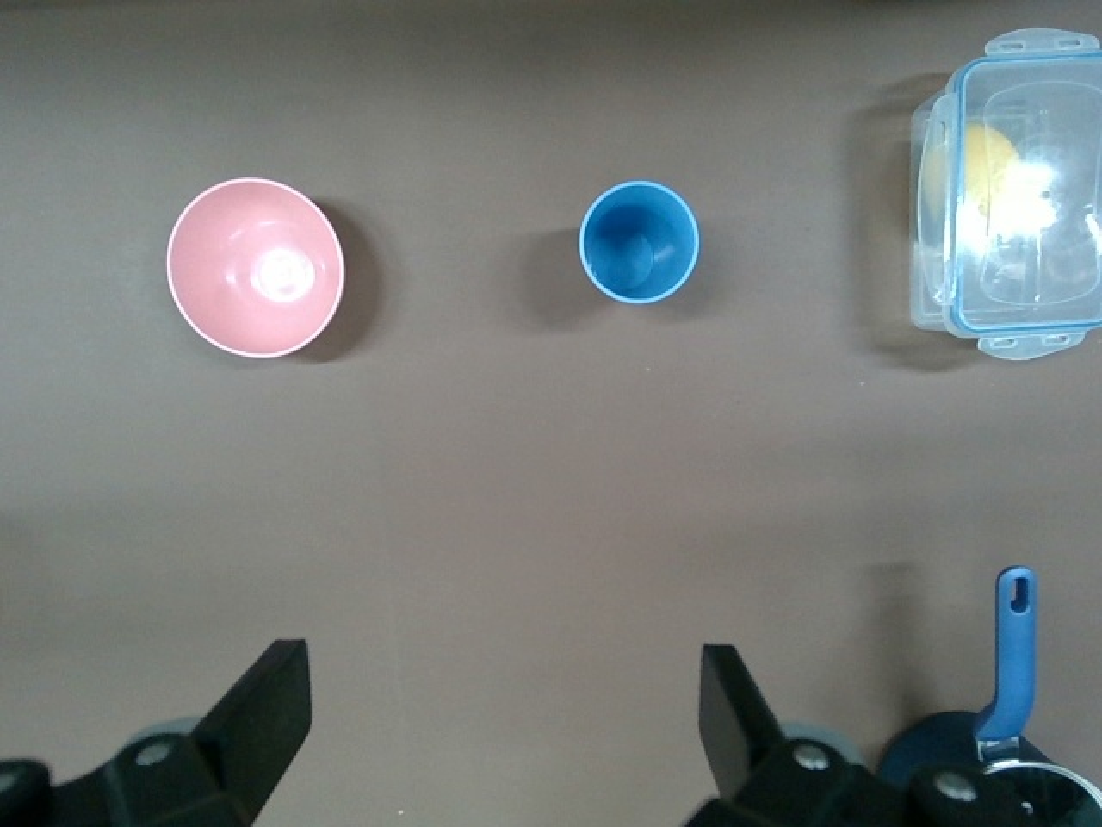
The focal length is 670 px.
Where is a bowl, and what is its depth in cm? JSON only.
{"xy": [253, 250], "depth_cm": 54.7}
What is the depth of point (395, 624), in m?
0.60
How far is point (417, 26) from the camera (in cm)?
54.1
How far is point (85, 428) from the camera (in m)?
0.58
